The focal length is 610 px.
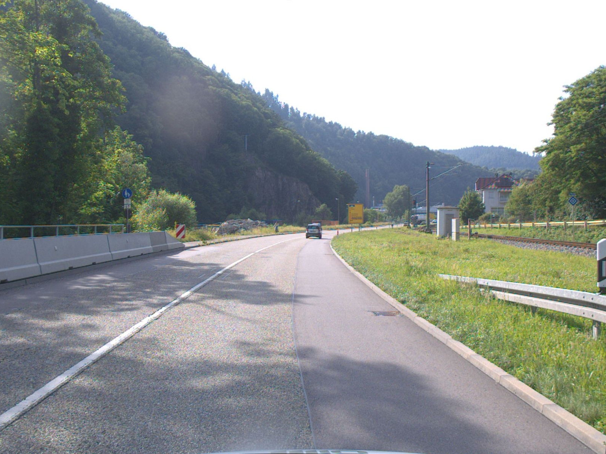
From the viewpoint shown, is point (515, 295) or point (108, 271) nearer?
point (515, 295)

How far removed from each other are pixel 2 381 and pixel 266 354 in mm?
2912

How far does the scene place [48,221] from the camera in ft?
99.2

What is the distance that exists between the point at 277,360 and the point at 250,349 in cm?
70

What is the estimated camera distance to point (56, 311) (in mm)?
10378

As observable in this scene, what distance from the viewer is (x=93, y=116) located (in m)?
30.9

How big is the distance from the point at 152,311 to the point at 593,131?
150ft

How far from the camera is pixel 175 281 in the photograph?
16.0 m

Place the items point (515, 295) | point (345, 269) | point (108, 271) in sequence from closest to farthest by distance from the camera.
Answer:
point (515, 295) → point (108, 271) → point (345, 269)

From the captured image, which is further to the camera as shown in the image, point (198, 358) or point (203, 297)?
point (203, 297)

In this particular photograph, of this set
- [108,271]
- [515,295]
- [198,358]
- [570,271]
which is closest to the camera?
[198,358]

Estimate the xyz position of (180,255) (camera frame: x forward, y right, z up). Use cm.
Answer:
(2831, -572, -124)

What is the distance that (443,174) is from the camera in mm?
67516

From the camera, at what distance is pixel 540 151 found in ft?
176

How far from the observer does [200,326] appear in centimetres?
913

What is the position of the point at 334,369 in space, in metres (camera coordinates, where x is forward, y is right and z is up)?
(6.58, 0.34, -1.46)

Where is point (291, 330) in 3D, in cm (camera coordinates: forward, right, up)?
(913, -18, -147)

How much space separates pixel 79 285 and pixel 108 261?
19.6ft

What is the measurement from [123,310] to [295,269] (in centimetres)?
1030

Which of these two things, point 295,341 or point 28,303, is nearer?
point 295,341

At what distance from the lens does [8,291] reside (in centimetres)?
1315

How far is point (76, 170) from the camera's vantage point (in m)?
31.0

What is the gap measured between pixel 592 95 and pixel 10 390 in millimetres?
51925
